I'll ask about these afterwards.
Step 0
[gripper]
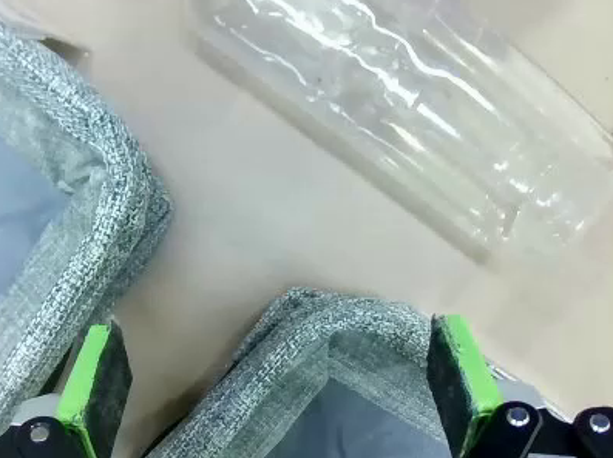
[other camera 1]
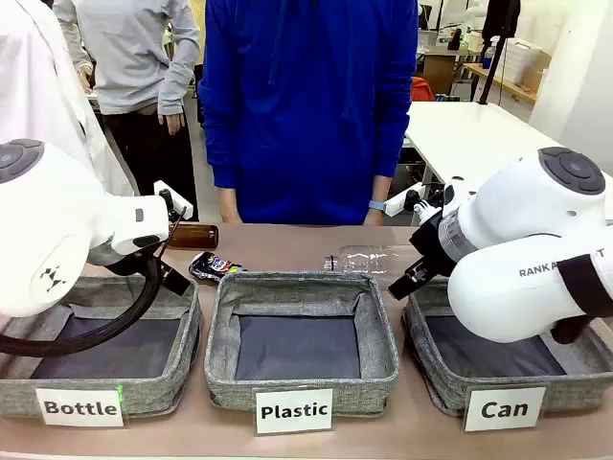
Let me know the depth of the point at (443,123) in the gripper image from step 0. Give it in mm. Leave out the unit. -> 226
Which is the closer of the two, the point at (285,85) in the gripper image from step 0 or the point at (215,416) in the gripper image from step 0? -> point at (215,416) in the gripper image from step 0
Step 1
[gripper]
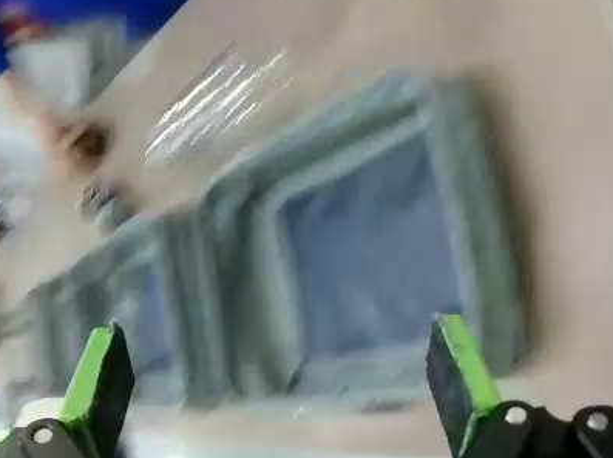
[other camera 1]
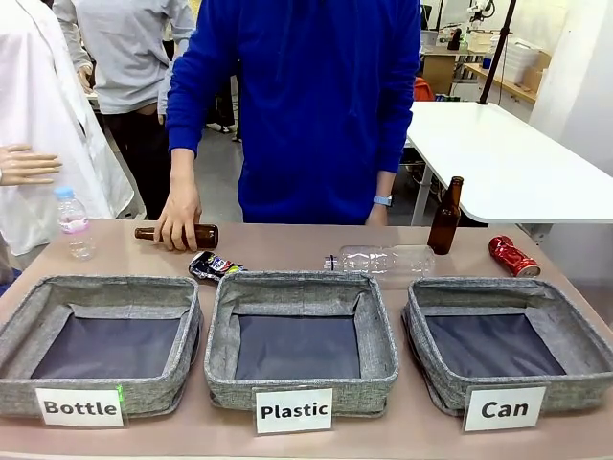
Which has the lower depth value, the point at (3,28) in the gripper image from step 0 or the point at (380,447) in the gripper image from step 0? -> point at (3,28) in the gripper image from step 0
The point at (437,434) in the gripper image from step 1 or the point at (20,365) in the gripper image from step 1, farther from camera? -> point at (20,365) in the gripper image from step 1
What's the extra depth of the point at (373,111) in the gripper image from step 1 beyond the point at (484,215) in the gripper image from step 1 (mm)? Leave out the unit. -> 56
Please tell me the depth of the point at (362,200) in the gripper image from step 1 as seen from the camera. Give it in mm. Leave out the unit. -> 499
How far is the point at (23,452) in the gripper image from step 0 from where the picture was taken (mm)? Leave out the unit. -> 85
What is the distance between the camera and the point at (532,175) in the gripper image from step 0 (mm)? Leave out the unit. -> 229
